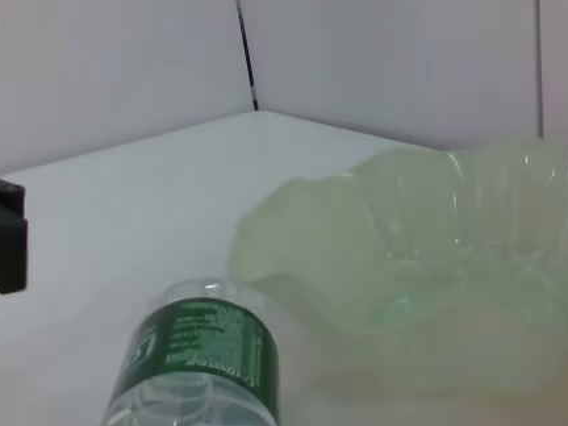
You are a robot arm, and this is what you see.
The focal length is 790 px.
Prompt: Estimate the camera's range to the point at (97, 171). I need it in cm.
Response: 74.9 centimetres.

Prompt: Would the point at (4, 86) be farther from the viewpoint than the point at (554, 69)? Yes or no?
Response: Yes.

Prompt: Which of the two, the point at (558, 117) or the point at (65, 26), is further from the camera?
Response: The point at (65, 26).

